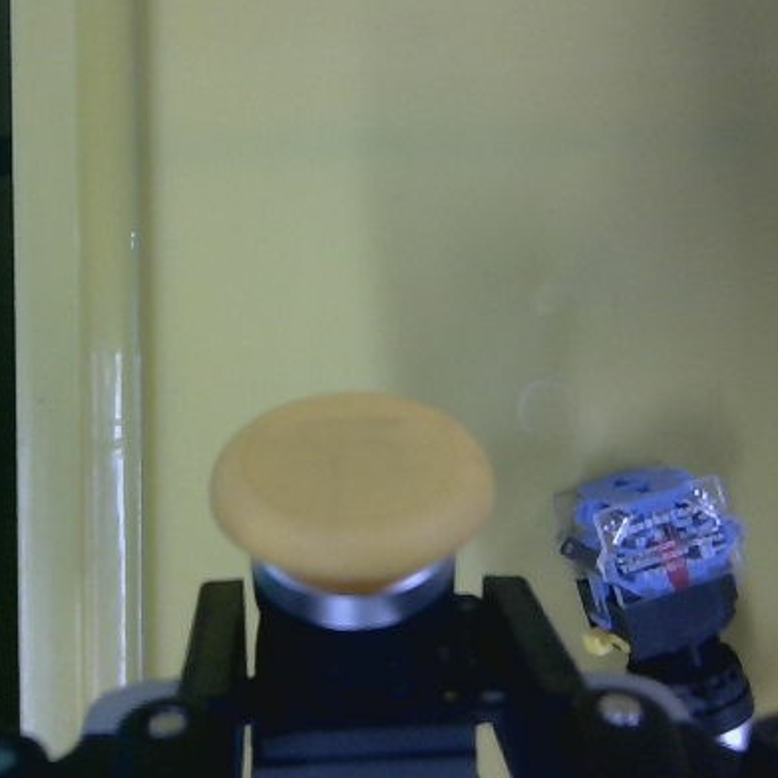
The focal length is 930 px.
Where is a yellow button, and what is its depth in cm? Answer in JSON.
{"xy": [351, 490], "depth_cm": 14.1}
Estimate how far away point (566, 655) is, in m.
0.129
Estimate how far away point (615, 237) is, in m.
0.247
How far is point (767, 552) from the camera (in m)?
0.253
